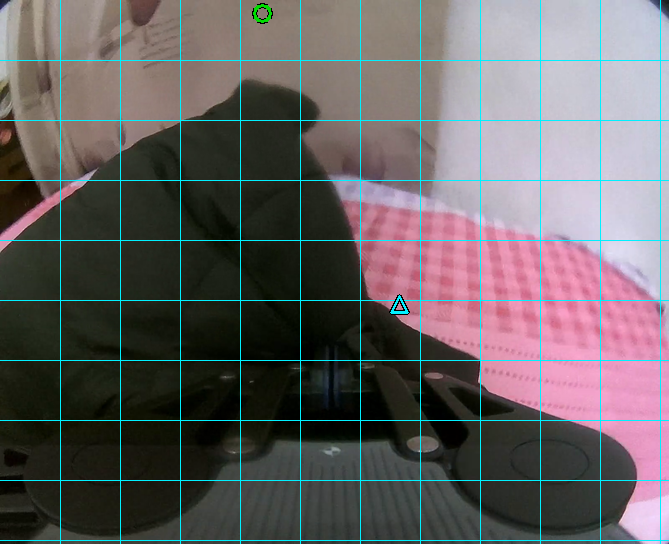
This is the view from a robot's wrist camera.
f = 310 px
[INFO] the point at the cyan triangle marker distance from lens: 0.241 meters
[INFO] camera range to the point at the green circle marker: 0.273 meters
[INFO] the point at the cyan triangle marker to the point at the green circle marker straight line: 0.369 meters
